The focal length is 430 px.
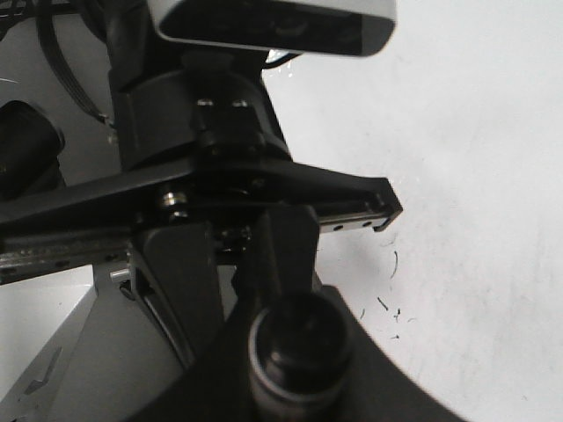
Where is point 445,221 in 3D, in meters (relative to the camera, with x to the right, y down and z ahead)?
(0.102, 0.013, 0.275)

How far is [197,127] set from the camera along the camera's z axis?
0.132 m

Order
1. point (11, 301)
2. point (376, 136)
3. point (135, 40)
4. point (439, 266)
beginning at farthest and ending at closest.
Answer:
point (11, 301) → point (376, 136) → point (439, 266) → point (135, 40)

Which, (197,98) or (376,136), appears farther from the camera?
(376,136)

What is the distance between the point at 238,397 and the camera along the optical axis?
67 mm

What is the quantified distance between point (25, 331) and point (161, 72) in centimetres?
41.4

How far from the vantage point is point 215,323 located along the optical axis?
12.1 centimetres

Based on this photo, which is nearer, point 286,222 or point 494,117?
point 286,222

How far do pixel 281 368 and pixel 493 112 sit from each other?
10.46 inches

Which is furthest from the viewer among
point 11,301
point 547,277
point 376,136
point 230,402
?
point 11,301

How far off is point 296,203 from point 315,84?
0.277 meters

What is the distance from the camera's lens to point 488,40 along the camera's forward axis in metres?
0.303

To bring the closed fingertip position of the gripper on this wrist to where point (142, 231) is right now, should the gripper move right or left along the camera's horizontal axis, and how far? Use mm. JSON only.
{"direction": "left", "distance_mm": 45}

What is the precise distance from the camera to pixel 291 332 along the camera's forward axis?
0.072m

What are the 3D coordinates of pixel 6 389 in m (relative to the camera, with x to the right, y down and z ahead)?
(-0.276, 0.185, 0.428)

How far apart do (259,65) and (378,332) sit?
0.622 ft

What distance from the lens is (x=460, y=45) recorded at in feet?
1.042

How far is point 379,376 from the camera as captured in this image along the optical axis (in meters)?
0.072

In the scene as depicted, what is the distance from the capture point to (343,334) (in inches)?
2.90

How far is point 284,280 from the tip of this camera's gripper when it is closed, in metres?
0.015

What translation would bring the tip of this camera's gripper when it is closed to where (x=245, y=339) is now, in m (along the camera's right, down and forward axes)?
(-0.008, -0.004, -0.031)

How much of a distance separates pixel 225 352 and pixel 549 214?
0.219 meters

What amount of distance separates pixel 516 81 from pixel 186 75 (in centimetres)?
22.6

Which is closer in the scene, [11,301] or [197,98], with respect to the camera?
[197,98]

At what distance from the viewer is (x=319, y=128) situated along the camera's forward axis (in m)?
0.385

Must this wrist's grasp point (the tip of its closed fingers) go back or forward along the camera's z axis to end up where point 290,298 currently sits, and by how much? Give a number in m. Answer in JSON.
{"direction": "back", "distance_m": 0.039}

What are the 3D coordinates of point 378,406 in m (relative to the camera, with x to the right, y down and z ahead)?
(0.014, 0.030, 0.063)
